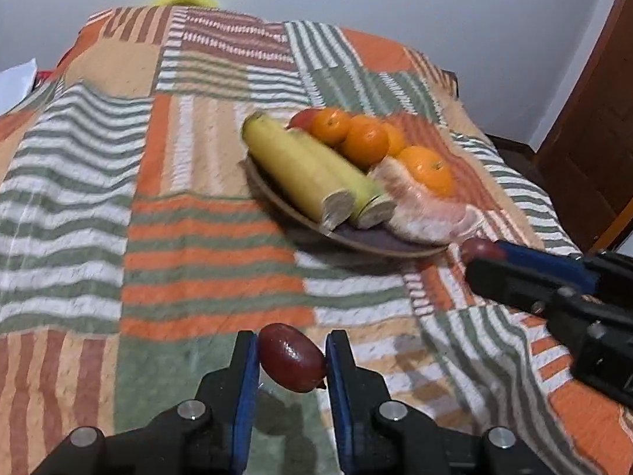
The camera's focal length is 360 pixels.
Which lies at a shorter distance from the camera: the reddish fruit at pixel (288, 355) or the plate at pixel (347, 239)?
the reddish fruit
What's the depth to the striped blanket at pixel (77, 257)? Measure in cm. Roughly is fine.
20 centimeters
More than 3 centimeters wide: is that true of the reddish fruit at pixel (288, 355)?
no
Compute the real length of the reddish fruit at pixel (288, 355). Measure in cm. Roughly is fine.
3 centimeters
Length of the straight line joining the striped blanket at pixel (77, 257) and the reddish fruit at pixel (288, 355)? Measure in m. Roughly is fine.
0.17 meters
